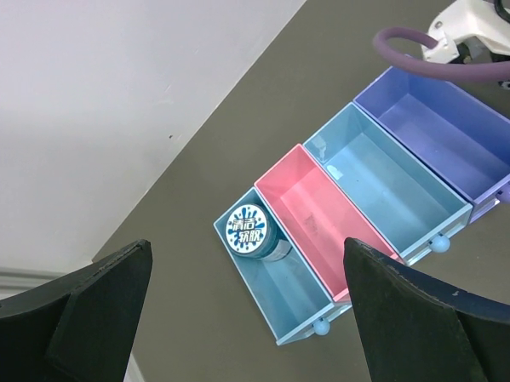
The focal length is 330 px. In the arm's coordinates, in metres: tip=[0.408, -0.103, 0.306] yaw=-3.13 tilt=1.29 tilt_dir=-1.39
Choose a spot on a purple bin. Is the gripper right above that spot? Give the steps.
Purple bin: pixel (454, 132)
Spot straight below the gripper: (377, 298)
Offset right in the image ≈ 0.109 m
Offset up in the image ≈ 0.176 m
Image right, in the arm's axes = (cos(yaw), sin(yaw)) = (cos(-3.13), sin(-3.13)) = (-1.000, -0.012)
Image up, in the arm's axes = (-sin(yaw), cos(yaw)) = (0.012, -1.000)
Move = offset right × image right + offset up × image up = 0.109 × (-1.000, -0.012) + 0.176 × (0.012, -1.000) = (-0.107, -0.177) m
Target = tip + move = (0.408, -0.103) + (-0.107, -0.177) = (0.301, -0.280) m
Length of the move = √((-0.107)² + (-0.177)²) = 0.207 m
Lined up (within 0.02 m)? 0.207 ≥ 0.02, so no
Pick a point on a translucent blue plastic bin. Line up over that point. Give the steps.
Translucent blue plastic bin: pixel (412, 208)
Spot straight below the gripper: (377, 298)
Offset right in the image ≈ 0.052 m
Offset up in the image ≈ 0.095 m
Image right, in the arm's axes = (cos(yaw), sin(yaw)) = (cos(-3.13), sin(-3.13)) = (-1.000, -0.012)
Image up, in the arm's axes = (-sin(yaw), cos(yaw)) = (0.012, -1.000)
Move = offset right × image right + offset up × image up = 0.052 × (-1.000, -0.012) + 0.095 × (0.012, -1.000) = (-0.051, -0.096) m
Target = tip + move = (0.408, -0.103) + (-0.051, -0.096) = (0.357, -0.199) m
Length of the move = √((-0.051)² + (-0.096)²) = 0.109 m
Lined up before the move (within 0.02 m)? 0.109 ≥ 0.02, so no
